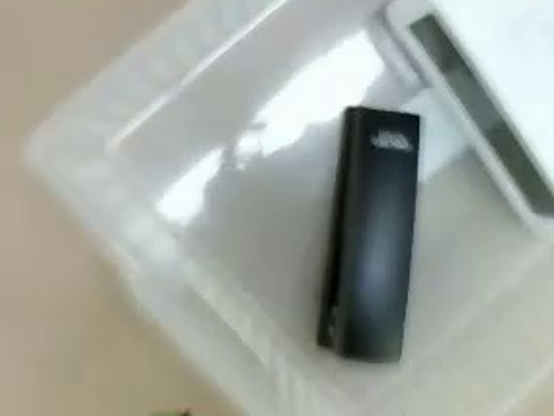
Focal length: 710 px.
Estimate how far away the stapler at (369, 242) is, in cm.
31.3
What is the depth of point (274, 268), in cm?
34.8
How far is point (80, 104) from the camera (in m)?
0.258
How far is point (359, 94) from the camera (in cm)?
34.3
